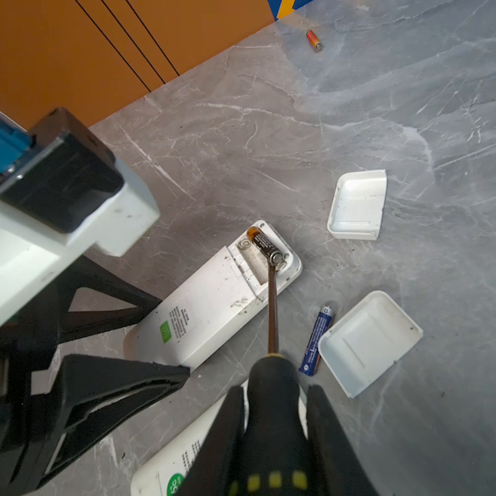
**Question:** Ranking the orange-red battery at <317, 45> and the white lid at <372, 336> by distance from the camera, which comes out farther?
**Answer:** orange-red battery

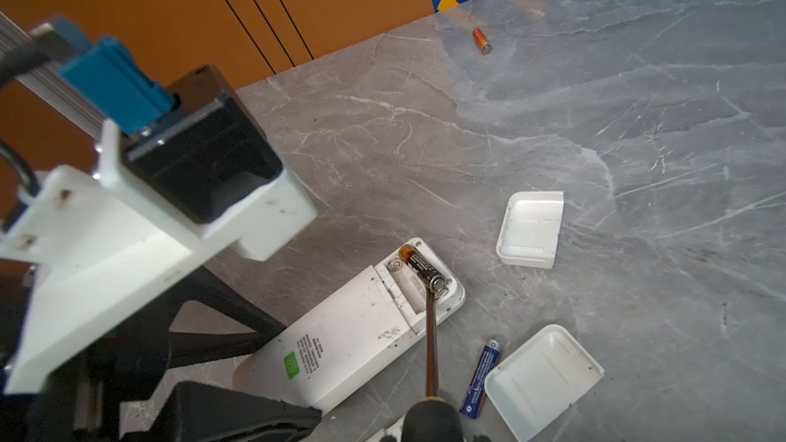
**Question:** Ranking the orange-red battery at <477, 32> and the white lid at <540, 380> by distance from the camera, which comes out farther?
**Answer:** orange-red battery

